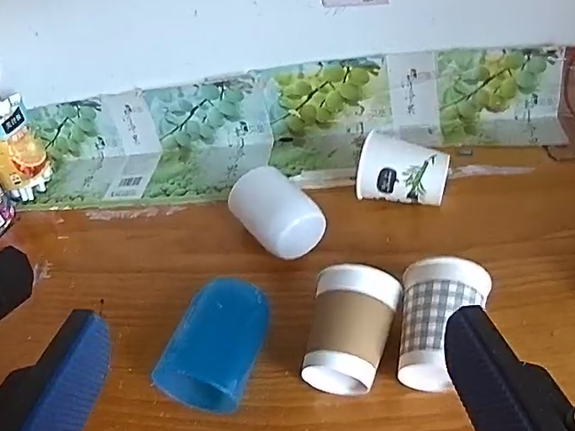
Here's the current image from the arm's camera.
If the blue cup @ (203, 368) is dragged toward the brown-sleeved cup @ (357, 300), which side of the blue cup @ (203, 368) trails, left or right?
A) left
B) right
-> A)
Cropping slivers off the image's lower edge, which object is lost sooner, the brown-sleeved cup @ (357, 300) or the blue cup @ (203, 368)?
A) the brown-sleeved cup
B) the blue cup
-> B)
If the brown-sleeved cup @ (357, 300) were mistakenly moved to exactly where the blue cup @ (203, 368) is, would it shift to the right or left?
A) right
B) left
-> B)
